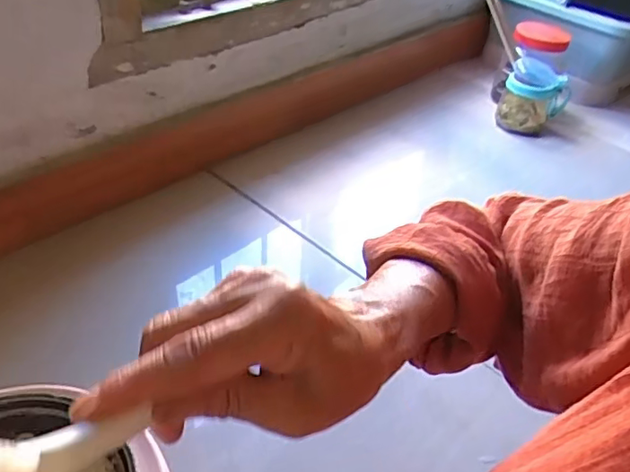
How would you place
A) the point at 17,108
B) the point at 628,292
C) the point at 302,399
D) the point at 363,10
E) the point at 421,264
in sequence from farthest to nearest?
the point at 363,10
the point at 17,108
the point at 421,264
the point at 628,292
the point at 302,399

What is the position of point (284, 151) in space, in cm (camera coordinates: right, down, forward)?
(-4.8, -13.1, 89.4)

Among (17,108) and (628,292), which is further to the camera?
(17,108)

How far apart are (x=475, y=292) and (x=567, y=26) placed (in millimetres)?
980

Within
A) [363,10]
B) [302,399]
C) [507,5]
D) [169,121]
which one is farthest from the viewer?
[507,5]

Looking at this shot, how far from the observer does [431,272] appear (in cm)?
33.6

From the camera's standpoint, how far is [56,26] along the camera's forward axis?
2.005 ft

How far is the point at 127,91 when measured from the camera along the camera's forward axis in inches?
27.95

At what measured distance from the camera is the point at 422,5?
110.1 cm

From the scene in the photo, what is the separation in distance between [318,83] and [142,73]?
344 millimetres

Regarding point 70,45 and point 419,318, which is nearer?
point 419,318

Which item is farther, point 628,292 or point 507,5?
point 507,5

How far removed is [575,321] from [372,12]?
0.81 metres

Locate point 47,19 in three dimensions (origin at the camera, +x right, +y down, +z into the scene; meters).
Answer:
(-0.277, -0.224, 0.598)

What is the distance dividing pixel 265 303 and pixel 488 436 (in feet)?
1.34

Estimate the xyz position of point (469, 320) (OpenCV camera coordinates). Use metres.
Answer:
(0.094, 0.051, 0.351)

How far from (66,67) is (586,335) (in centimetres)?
60.3

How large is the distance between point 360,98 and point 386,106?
0.171 ft

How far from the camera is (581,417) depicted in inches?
9.81

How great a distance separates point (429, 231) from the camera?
368 mm

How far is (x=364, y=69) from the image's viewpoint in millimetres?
1028

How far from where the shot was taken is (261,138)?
941 mm

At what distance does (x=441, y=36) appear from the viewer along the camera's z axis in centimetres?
116.6
